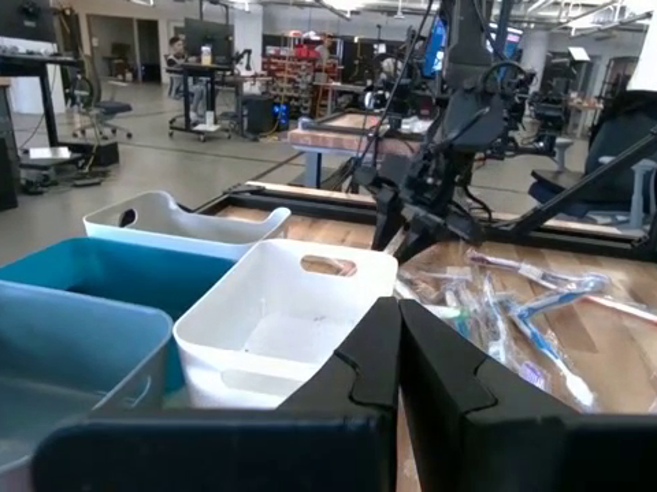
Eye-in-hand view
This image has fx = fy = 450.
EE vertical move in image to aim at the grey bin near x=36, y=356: Down
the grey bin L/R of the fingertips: Left
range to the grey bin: 0.336 metres
